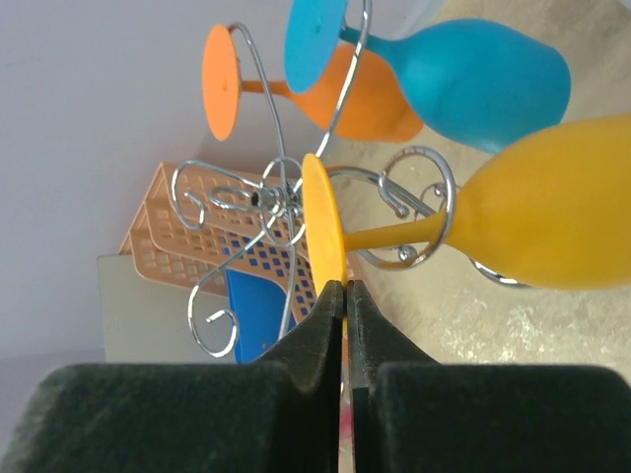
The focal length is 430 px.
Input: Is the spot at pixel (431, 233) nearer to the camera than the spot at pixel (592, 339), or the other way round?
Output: spot at pixel (431, 233)
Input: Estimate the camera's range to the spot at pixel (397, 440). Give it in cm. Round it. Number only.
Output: 3
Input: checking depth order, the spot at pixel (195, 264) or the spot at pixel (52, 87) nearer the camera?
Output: spot at pixel (52, 87)
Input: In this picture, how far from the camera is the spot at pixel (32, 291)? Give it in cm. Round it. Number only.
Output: 77
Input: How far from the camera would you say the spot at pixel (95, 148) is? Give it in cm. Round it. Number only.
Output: 57
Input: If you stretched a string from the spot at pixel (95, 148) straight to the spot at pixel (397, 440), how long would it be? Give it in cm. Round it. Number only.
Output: 63
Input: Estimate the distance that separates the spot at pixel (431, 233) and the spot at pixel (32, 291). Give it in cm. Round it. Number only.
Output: 82
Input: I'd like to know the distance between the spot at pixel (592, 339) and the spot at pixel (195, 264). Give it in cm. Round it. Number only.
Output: 56
